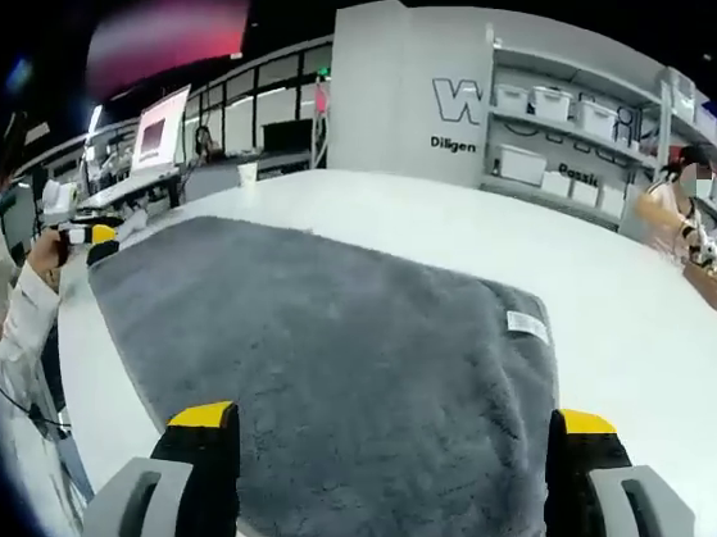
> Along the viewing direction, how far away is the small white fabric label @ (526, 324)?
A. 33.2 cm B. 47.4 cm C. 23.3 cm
C
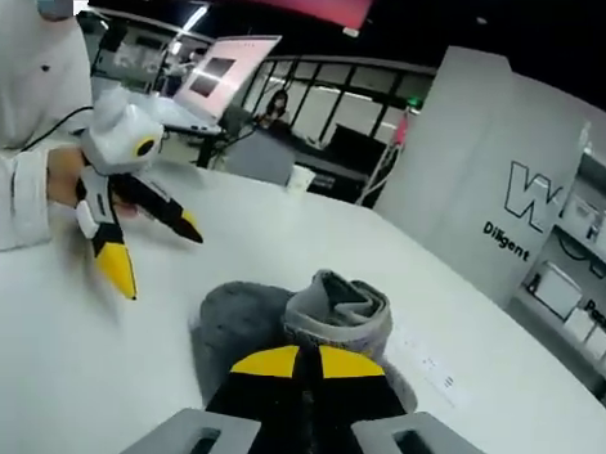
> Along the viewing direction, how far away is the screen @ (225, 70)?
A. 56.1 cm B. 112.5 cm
A
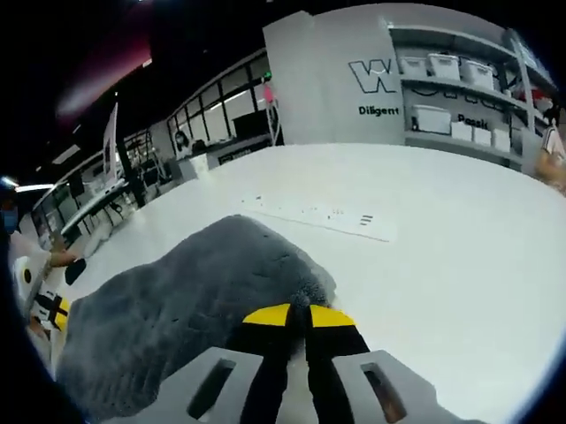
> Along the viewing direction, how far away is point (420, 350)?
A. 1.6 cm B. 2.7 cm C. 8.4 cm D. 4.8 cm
C
